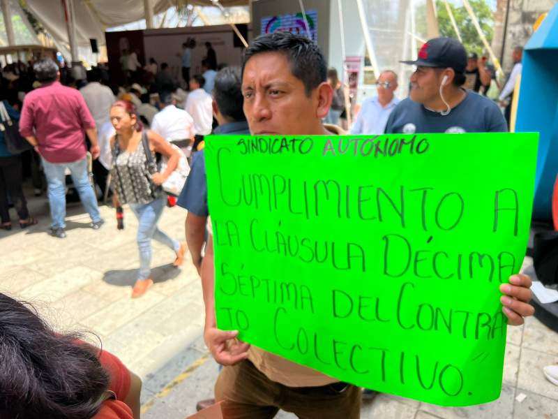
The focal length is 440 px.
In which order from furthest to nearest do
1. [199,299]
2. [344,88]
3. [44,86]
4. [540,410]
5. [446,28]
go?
[446,28], [344,88], [44,86], [199,299], [540,410]

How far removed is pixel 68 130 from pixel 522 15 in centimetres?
1642

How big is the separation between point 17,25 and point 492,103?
4367 cm

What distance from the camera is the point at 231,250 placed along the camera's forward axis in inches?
47.7

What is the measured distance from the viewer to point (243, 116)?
2338mm

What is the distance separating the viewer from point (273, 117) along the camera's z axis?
48.7 inches

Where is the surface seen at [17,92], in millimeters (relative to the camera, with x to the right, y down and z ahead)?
(-5071, -2268, 8445)

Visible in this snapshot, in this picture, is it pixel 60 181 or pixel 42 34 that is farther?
pixel 42 34

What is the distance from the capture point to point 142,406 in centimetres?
250

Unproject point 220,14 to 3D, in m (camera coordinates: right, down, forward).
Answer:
(-3.04, -10.04, 22.41)

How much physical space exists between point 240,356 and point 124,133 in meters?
2.85

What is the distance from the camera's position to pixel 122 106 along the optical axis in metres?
3.59

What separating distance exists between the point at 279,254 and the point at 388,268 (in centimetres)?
29

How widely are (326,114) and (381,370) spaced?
2.62 feet

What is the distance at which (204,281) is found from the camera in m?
1.47

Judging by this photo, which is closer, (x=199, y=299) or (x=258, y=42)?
(x=258, y=42)

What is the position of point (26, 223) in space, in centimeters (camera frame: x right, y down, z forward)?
(-331, 18, 570)

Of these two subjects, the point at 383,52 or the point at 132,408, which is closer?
the point at 132,408

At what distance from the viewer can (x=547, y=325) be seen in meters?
3.12

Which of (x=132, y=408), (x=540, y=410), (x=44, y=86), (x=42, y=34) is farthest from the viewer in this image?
(x=42, y=34)

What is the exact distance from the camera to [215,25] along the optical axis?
1409 cm

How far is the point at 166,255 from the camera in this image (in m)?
4.79

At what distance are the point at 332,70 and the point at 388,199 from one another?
272 inches
